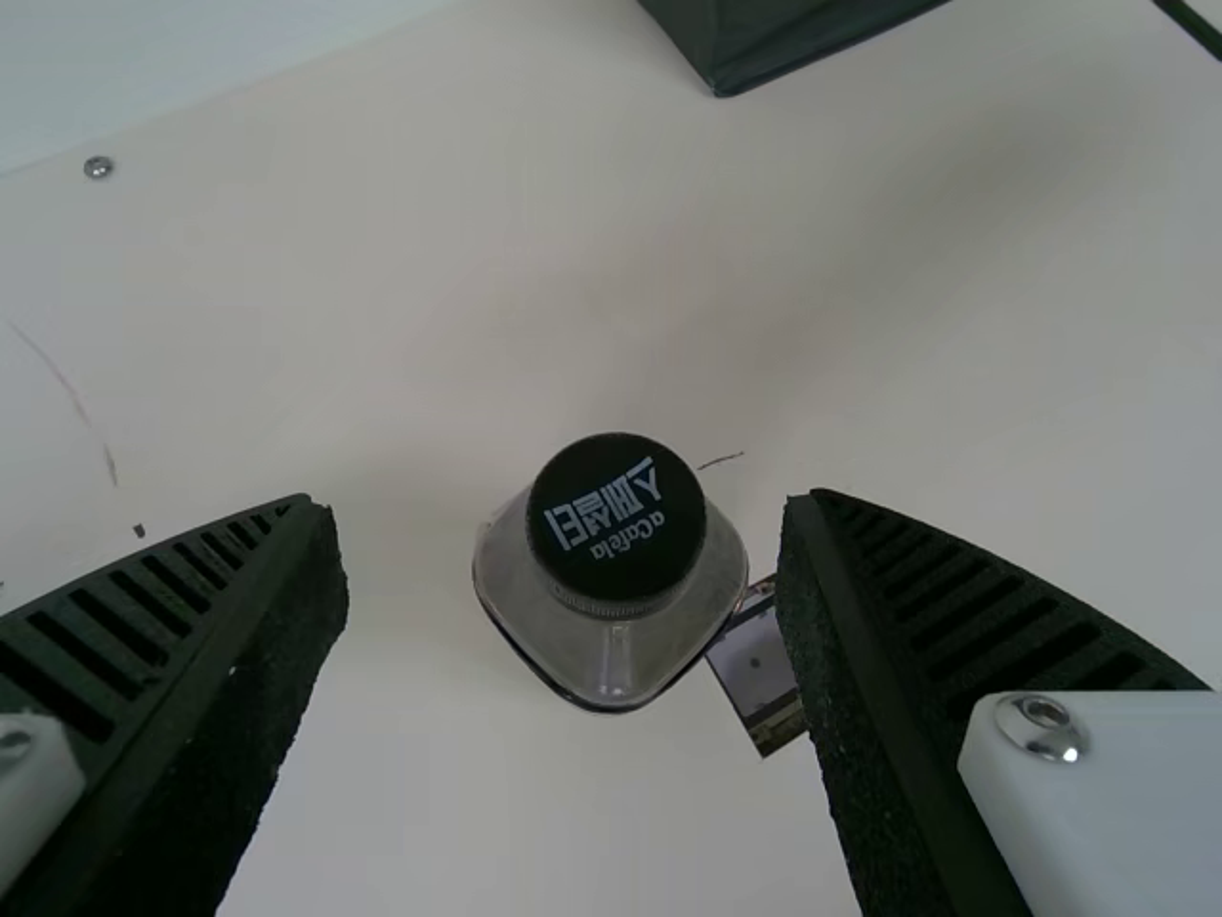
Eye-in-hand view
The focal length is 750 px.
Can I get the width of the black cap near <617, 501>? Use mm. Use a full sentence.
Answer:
The width across the black cap near <617, 501> works out to 38 millimeters.
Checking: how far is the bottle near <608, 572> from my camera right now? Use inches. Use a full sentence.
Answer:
The camera is separated from the bottle near <608, 572> by 6.1 inches.
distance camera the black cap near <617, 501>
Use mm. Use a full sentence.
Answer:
The distance from the camera to the black cap near <617, 501> is 160 millimeters.
